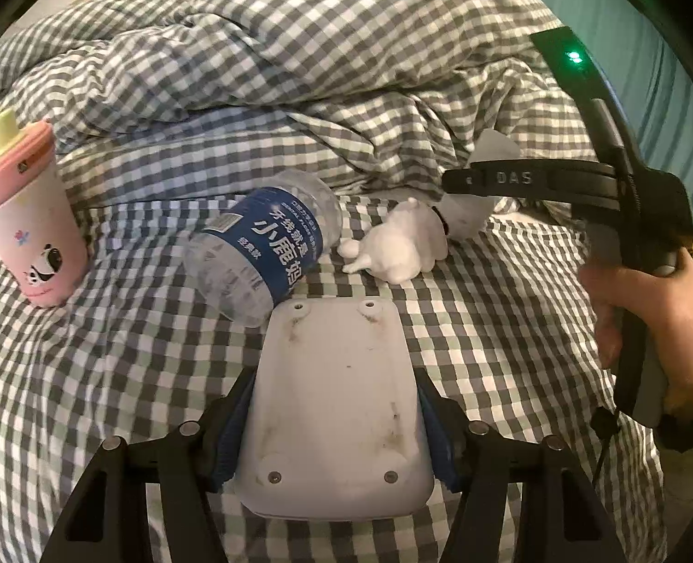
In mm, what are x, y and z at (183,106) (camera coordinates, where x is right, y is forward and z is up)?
(-129, 171, 146)

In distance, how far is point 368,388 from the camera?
0.318 ft

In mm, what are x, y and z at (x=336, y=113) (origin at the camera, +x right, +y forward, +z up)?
(-7, 228, 154)

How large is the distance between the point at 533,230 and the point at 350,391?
1.038 ft

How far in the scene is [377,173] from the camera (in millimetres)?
272

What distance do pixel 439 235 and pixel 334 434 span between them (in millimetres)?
157

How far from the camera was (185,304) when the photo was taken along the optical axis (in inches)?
6.22

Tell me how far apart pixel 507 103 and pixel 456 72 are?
60 mm

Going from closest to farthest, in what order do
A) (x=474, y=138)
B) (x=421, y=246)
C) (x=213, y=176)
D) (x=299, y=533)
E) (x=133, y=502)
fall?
(x=133, y=502) → (x=299, y=533) → (x=421, y=246) → (x=213, y=176) → (x=474, y=138)

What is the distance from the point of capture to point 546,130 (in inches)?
8.58

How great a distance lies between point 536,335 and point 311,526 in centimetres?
20.3

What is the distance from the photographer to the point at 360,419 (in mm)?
87

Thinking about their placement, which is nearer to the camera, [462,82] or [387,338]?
[387,338]

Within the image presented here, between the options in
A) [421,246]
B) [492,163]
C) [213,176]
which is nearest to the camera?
[492,163]

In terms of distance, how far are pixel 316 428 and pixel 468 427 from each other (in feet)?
0.160

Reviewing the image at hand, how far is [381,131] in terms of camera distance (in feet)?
0.810

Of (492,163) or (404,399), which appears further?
(492,163)

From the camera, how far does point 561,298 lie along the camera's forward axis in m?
0.222

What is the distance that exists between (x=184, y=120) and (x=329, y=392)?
25.4 cm

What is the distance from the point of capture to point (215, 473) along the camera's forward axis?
0.056 m

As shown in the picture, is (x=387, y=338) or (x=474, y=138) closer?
(x=387, y=338)

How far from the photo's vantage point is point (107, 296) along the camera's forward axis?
0.151 meters

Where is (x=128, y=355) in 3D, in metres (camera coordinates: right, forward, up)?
(-0.125, 0.123, -0.040)
